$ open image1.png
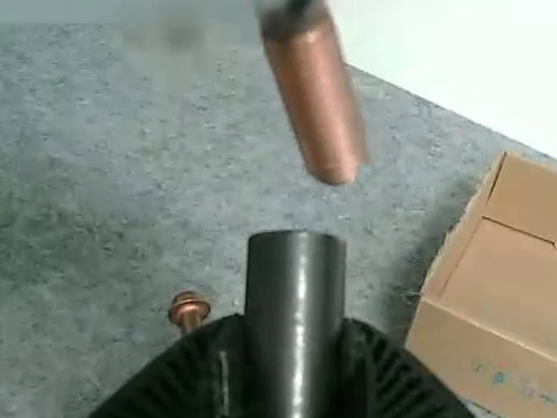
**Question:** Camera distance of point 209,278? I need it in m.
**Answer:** 0.363 m

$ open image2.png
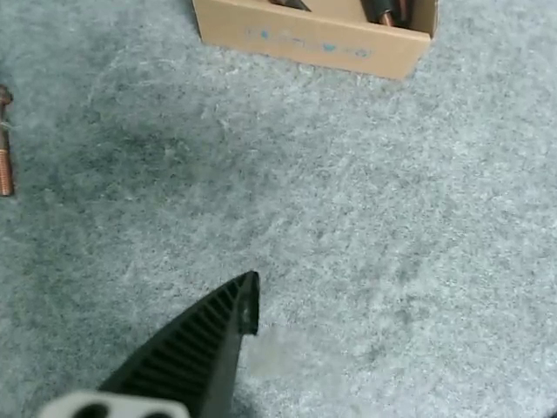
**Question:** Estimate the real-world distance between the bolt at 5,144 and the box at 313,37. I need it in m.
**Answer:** 0.214 m

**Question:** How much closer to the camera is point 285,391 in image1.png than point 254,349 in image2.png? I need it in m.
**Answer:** 0.142 m

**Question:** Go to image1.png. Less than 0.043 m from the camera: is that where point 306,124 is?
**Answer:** nope

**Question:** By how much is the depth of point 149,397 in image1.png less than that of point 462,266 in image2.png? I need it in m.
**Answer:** 0.177 m

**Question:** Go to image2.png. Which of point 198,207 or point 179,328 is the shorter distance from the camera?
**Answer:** point 179,328

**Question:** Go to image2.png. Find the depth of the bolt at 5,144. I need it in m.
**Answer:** 0.258 m

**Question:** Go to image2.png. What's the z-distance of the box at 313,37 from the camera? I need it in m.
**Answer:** 0.258 m

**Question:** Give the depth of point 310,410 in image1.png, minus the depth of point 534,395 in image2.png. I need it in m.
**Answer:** -0.153 m

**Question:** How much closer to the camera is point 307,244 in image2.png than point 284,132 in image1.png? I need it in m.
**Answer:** 0.222 m

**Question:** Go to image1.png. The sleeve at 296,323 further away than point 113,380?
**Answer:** nope

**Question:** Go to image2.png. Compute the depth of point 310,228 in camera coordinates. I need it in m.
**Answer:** 0.270 m

